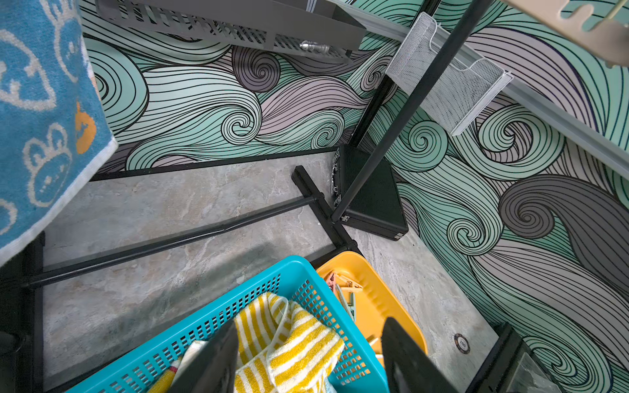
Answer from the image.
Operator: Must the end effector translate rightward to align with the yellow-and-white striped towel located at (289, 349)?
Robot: no
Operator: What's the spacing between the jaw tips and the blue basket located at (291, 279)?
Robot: The gap is 33.2 centimetres.
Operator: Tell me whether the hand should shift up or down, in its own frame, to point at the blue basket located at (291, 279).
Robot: The gripper should go down.
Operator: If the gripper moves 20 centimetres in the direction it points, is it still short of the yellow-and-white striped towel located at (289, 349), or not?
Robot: no
